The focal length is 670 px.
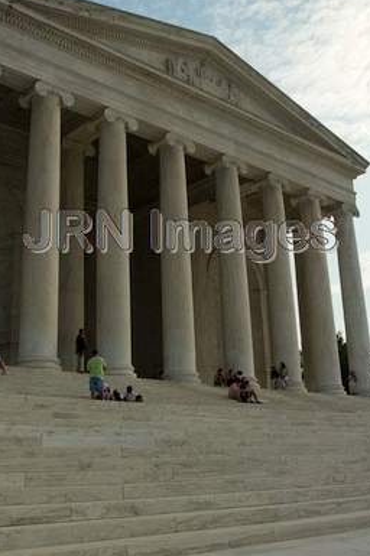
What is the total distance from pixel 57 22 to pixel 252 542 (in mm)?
27292

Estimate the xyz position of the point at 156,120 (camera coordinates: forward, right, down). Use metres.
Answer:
(36.83, -1.58, -8.84)

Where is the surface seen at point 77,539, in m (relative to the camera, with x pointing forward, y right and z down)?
(12.07, -1.90, 4.59)

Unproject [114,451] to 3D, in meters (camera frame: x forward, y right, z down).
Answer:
(17.03, -1.76, 4.33)

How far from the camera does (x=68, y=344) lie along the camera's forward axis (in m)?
37.3

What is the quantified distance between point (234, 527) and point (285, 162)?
111 feet

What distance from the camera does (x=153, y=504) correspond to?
14347 mm

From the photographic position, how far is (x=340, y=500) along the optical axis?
17880mm

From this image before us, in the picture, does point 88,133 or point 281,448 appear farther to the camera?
point 88,133

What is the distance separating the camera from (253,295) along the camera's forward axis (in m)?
54.7

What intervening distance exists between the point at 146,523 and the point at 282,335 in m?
29.1

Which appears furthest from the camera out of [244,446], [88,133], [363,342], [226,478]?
[363,342]

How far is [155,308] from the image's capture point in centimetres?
5213

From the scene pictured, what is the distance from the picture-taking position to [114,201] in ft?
111

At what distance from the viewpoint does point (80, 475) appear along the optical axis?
48.5ft

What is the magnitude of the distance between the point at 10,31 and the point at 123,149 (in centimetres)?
808

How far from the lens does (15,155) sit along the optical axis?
41.9 meters

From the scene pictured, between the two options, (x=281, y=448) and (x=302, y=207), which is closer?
(x=281, y=448)

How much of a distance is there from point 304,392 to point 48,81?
23222 mm

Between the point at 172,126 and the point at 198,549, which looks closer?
the point at 198,549

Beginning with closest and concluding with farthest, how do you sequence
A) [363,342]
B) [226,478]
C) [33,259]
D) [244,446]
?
[226,478] < [244,446] < [33,259] < [363,342]

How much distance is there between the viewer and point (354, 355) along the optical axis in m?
46.5

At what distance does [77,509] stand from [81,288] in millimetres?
25309
